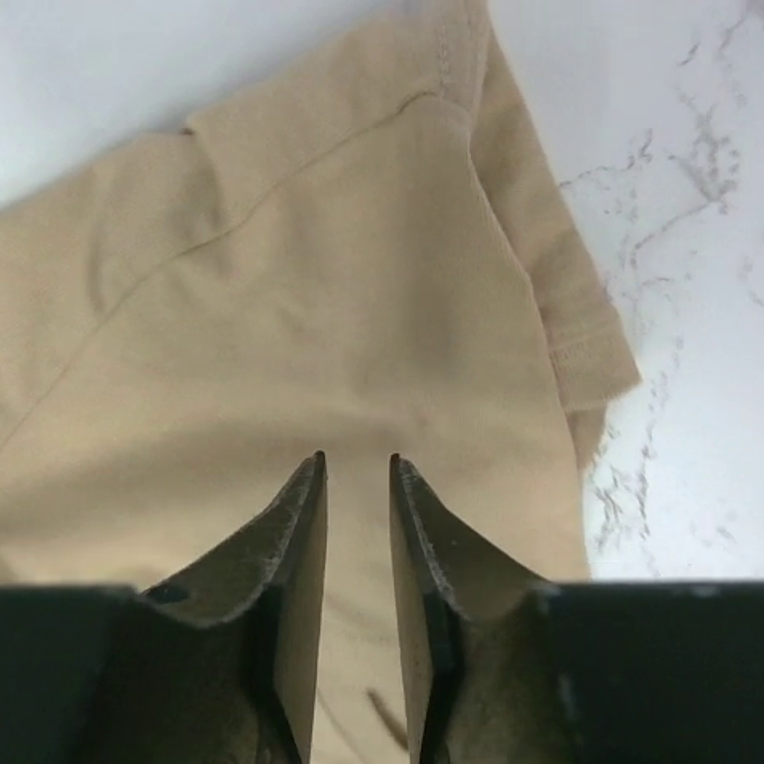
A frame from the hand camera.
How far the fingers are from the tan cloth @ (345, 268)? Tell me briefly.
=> Looks like 5.3 cm.
